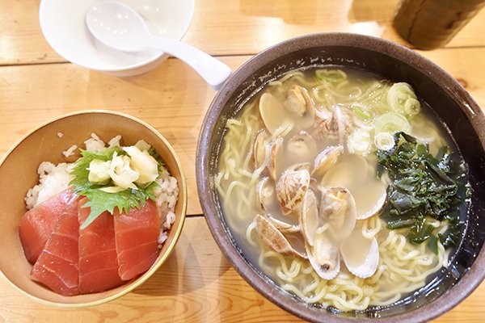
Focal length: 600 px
Depth reading at the red tuna slice near column 61, row 257? Reply in plain English. -> The z-distance from the camera to the red tuna slice near column 61, row 257 is 38.3 cm.
What's the camera depth reading for the open clam near column 358, row 184? Reply in plain English. -> The open clam near column 358, row 184 appears at a camera distance of 41.9 cm.
Tell me the distance from the camera to the chopped green onion near column 391, row 123. Reply in plain English. -> The image puts the chopped green onion near column 391, row 123 at a depth of 43.4 cm.
Estimate how far from the lens pixel column 237, row 123 is. Reply in plain English. -> The distance from the camera to pixel column 237, row 123 is 42.4 cm.
Between the open clam near column 358, row 184 and the ramen soup near column 341, row 188, what's the distance? Reply in plain English. -> Between the open clam near column 358, row 184 and the ramen soup near column 341, row 188, the distance is 1.9 cm.
In this photo, does the steamed white rice near column 96, row 144 lie less than 30 cm from the point the shot was taken from? True or false? -> False
